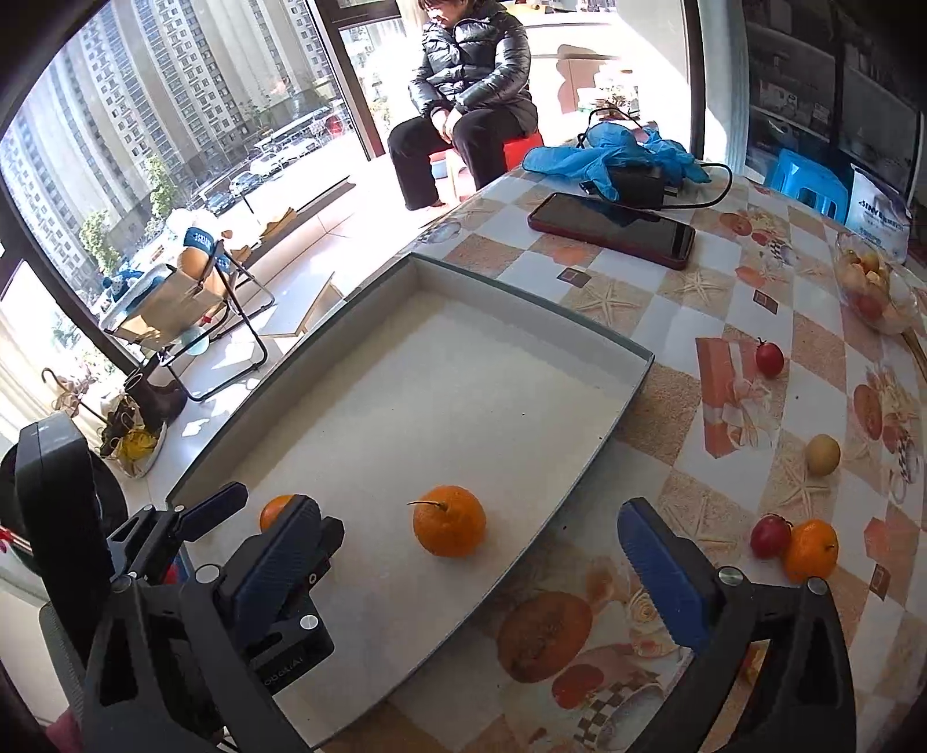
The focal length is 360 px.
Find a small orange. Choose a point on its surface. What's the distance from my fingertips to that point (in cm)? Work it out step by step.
Where the fingertips would meet: at (470, 494), depth ≈ 12.9 cm
Small orange: at (449, 521), depth ≈ 15.5 cm
Forward = object depth - fingertip depth = 15.5 - 12.9 = 2.6 cm
Right of the fingertips ≈ -0.9 cm
Down from the fingertips ≈ 2.0 cm
Total distance = sqrt(forward^2 + right^2 + down^2) = sqrt(2.6^2 + (-0.9)^2 + 2.0^2) = 3.4 cm
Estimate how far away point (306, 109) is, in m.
1.523
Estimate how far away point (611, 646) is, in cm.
13.3
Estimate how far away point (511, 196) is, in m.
0.366
